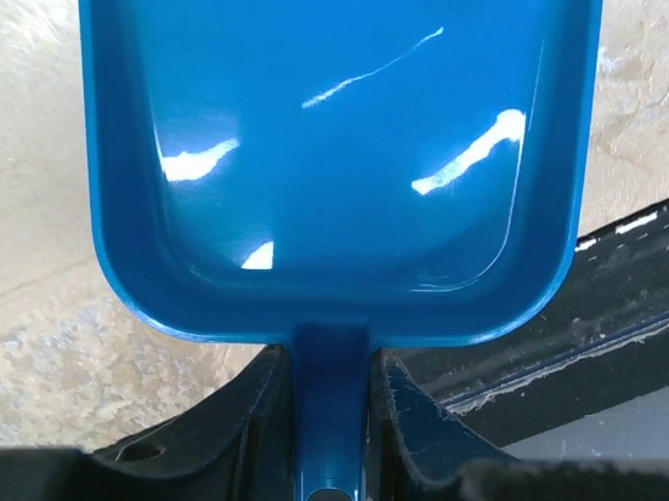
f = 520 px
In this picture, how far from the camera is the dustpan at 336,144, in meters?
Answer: roughly 0.132 m
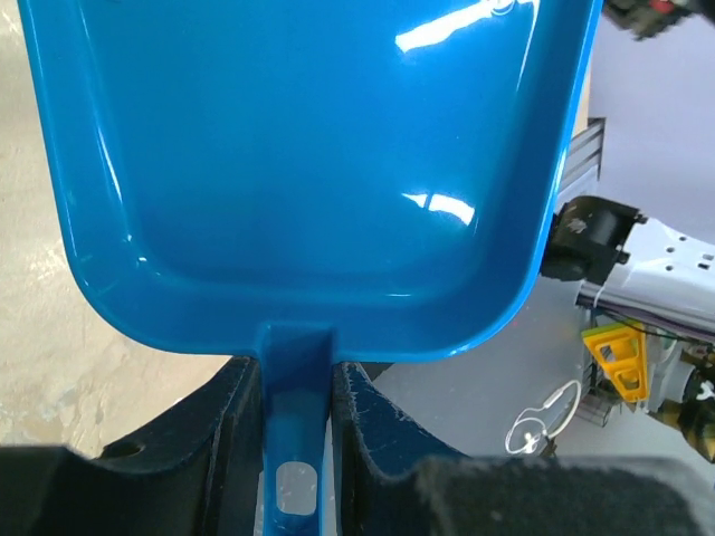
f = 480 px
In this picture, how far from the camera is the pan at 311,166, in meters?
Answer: roughly 0.126 m
